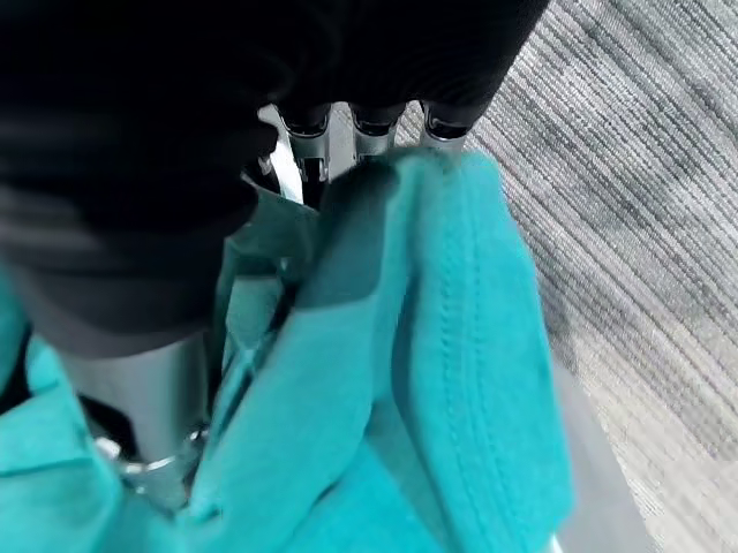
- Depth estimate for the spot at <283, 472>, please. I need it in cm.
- 8.5 cm
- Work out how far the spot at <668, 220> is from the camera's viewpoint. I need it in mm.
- 322 mm
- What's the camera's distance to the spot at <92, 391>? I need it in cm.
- 6.1 cm
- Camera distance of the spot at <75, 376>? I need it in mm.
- 61 mm
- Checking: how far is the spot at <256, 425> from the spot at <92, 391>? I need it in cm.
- 3.3 cm
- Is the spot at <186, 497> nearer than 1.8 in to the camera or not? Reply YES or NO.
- NO
